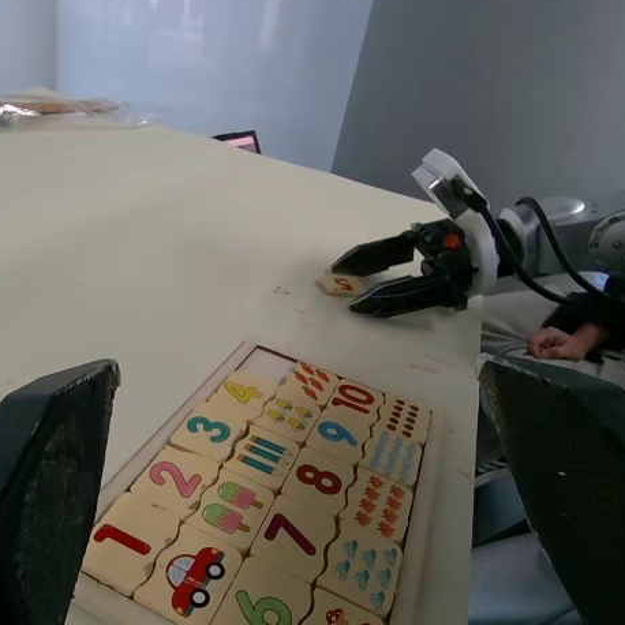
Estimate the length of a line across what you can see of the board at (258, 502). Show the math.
Actual size: about 14.0 cm
Edge pixels: (112, 478), (428, 530)
Size in pixels = sqrt((428 - 112)^2 + (530 - 478)^2) = 320 px
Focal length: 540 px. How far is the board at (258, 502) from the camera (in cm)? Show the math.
Depth = focal length * actual size / size in pixels = 540 * 14.0 / 320 = 23.6 cm
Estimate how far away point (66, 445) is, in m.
0.076
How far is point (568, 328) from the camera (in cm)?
107.5
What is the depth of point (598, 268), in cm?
43.1
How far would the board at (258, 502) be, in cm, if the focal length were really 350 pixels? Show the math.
Depth = focal length * actual size / size in pixels = 350 * 14.0 / 320 = 15.3 cm
